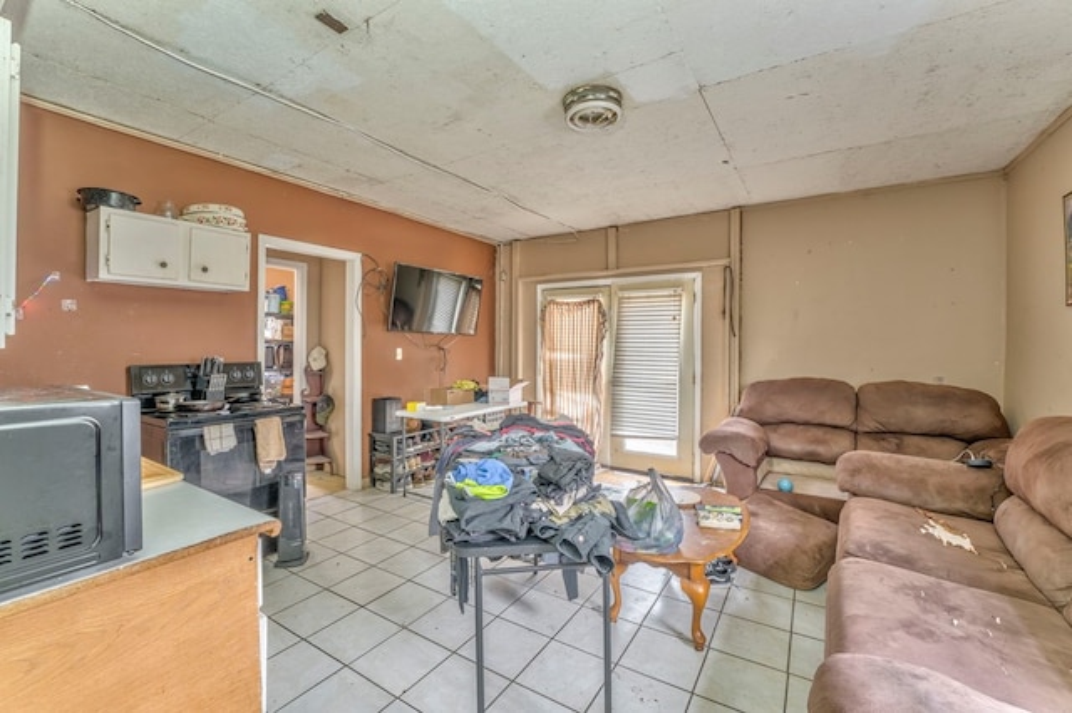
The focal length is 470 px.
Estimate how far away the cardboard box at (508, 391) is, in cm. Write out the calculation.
Opposite edges: (487, 382), (529, 382)
True span ≈ 39.0 cm
Apparent span = 529 − 487 = 42 px
Depth = focal length × true span ÷ apparent span = 470 × 39.0 ÷ 42 = 436.4 cm
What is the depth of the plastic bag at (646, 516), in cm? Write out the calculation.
Opposite edges: (650, 469), (651, 553)
True span ≈ 35.5 cm
Apparent span = √((651 − 650)² + (553 − 469)²) = 84 px
Depth = focal length × true span ÷ apparent span = 470 × 35.5 ÷ 84 = 198.6 cm
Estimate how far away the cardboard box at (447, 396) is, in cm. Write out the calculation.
Opposite edges: (429, 397), (473, 395)
True span ≈ 40.5 cm
Apparent span = √((473 − 429)² + (397 − 395)²) = 44 px
Depth = focal length × true span ÷ apparent span = 470 × 40.5 ÷ 44 = 432.6 cm
